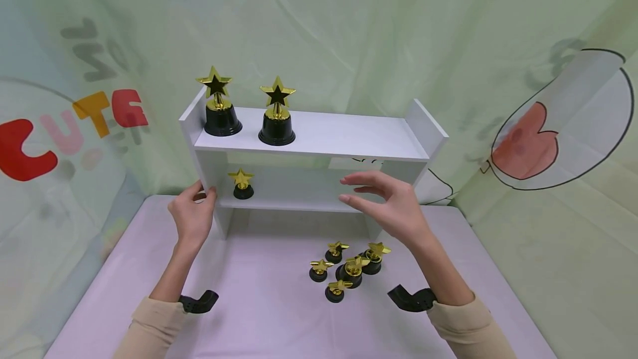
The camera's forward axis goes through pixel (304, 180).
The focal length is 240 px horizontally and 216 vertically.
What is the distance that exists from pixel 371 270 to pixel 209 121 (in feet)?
1.74

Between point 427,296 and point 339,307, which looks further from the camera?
point 339,307

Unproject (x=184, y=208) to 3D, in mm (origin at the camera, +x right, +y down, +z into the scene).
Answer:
(-207, 54, 412)

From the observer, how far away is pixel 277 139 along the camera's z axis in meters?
0.41

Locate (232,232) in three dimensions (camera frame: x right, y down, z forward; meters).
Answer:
(-0.205, 0.163, 0.677)

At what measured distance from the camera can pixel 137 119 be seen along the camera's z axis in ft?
1.90

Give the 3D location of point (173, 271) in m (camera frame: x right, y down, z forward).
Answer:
(-0.212, 0.163, 0.385)

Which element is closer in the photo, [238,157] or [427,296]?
[427,296]

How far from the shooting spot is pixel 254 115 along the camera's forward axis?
1.509ft

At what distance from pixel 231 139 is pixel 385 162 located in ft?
1.34

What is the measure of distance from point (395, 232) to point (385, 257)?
357 millimetres

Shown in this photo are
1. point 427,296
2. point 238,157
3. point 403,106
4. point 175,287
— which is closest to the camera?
point 427,296

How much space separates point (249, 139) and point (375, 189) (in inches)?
9.21

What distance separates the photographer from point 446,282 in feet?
1.02

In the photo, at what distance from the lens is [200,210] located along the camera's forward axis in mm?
424

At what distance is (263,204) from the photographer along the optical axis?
55.0cm

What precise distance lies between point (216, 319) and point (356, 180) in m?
0.44

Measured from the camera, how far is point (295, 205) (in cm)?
56.7

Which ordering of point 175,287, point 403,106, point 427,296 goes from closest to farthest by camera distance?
point 427,296, point 175,287, point 403,106

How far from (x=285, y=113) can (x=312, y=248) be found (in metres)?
0.42

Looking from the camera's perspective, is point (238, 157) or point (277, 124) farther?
point (238, 157)

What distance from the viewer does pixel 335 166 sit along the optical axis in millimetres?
672

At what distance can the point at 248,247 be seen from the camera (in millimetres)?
643
